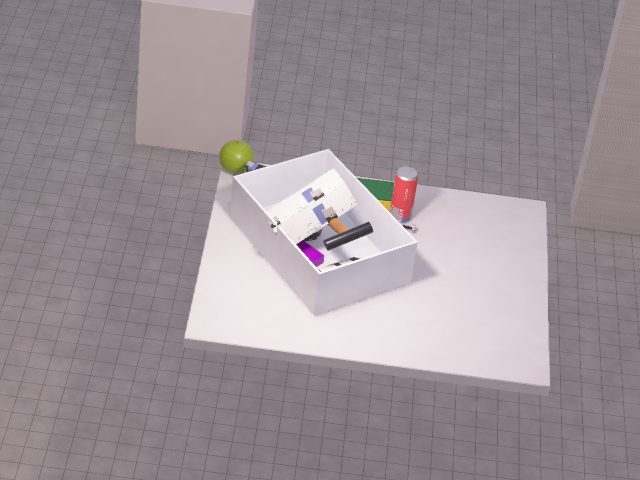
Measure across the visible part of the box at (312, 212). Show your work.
Actual size ≈ 9.5 cm
Edges: (299, 191), (321, 226)
Size in pixels = √((321 − 299)² + (226 − 191)²) = 41 px
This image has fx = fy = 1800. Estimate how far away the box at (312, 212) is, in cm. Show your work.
Distance from the camera = focal length × actual size ÷ size in pixels = 1800 × 9.5 ÷ 41 = 417.1 cm
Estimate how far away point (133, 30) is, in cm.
608.6
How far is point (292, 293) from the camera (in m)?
4.022
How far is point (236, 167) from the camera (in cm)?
429.9
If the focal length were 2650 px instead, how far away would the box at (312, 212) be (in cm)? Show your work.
Distance from the camera = focal length × actual size ÷ size in pixels = 2650 × 9.5 ÷ 41 = 614.0 cm
